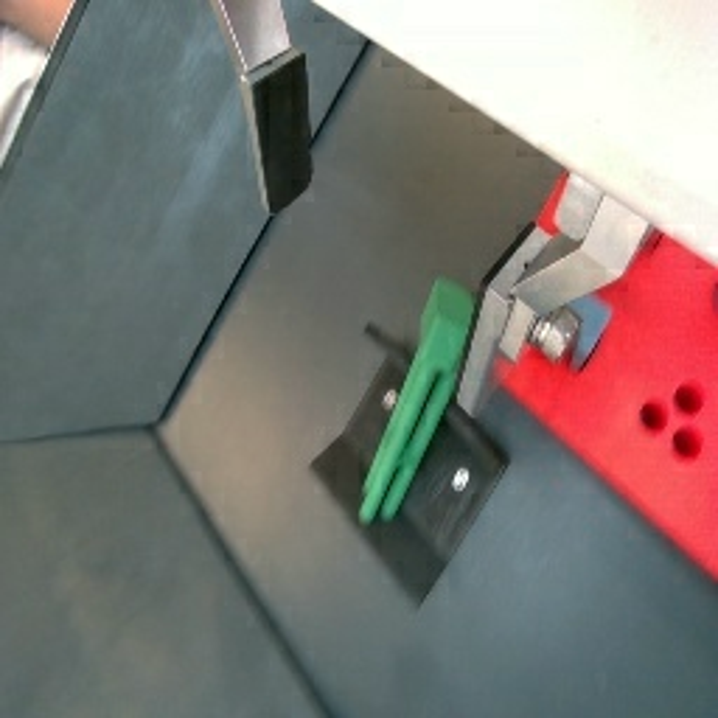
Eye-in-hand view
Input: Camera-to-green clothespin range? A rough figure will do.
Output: 32cm
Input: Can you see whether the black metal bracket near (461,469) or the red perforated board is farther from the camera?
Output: the black metal bracket
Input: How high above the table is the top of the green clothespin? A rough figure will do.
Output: 12cm
